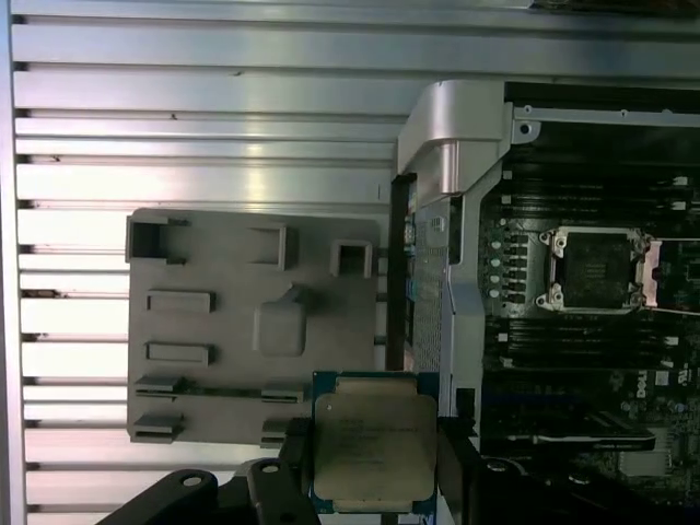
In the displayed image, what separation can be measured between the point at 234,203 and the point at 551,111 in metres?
0.264

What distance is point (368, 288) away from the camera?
0.386 metres

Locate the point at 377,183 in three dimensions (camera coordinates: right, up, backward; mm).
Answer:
(26, 76, -385)

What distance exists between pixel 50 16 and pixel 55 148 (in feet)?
0.368

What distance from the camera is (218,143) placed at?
381 millimetres

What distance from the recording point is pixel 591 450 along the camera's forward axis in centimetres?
31.7

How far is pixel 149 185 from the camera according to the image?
380 mm

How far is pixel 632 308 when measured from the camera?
380mm

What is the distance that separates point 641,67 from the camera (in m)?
0.393

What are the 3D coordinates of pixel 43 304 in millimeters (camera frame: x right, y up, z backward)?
(-273, -32, -384)

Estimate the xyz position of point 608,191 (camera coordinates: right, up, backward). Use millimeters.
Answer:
(226, 67, -373)

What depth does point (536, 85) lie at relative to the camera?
0.219 metres

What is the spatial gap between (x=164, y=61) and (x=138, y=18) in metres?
0.043

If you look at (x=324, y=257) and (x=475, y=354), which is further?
(x=324, y=257)

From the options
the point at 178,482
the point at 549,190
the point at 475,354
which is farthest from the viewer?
the point at 549,190

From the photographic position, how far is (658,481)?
1.287 feet

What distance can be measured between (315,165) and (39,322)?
28.4 cm

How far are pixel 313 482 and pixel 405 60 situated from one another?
1.160 feet

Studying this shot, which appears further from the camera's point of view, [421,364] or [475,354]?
[421,364]

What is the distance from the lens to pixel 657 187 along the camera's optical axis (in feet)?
1.224

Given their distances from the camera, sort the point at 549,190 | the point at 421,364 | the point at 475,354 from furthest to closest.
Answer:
the point at 549,190 > the point at 421,364 > the point at 475,354

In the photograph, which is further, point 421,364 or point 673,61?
point 673,61

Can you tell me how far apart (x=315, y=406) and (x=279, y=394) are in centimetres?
22.7
